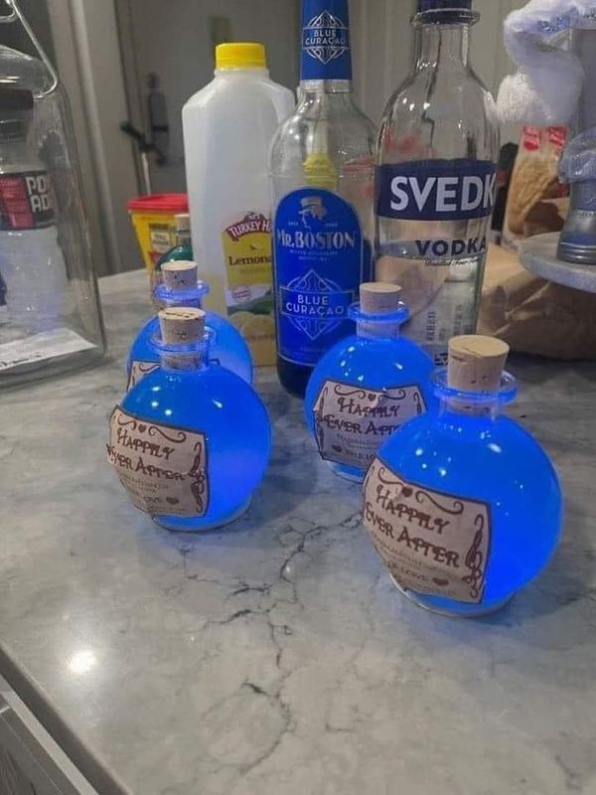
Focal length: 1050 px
- real length of the yellow bottle cap: 1.4 inches
- real length of the round glass potion bottle seen at x=465, y=493: 5.5 inches
- the round glass potion bottle seen at x=465, y=493 real width: 3.8 inches
- the cork stopper seen at x=476, y=363 real width: 1.2 inches
